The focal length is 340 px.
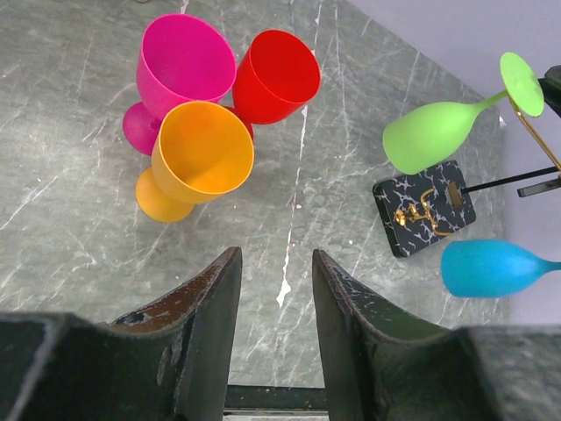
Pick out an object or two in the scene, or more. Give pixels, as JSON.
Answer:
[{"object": "blue wine glass", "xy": [486, 267]}]

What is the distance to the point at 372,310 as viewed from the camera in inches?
3.33

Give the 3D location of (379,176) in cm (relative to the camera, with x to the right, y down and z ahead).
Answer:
(18.3, -6.6, 63.0)

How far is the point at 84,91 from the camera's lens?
1.324 ft

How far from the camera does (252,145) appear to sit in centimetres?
31.3

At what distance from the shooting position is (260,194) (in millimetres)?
499

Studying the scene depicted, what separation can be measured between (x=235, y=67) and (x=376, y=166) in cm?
38.6

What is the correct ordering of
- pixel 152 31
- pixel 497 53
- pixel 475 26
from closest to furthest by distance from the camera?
pixel 152 31, pixel 475 26, pixel 497 53

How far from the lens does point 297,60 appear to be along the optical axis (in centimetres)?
38.1

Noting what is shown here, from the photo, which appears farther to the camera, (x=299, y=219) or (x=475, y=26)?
(x=475, y=26)

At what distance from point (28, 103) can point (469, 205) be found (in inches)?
30.54

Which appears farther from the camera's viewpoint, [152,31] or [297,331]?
[297,331]

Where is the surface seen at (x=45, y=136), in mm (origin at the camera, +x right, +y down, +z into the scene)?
(-259, -84, 374)

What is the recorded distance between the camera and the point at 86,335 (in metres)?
0.039

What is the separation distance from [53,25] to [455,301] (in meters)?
0.782

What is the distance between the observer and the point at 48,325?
3.5cm

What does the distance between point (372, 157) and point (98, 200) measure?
1.493ft

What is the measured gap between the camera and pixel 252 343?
0.451 m
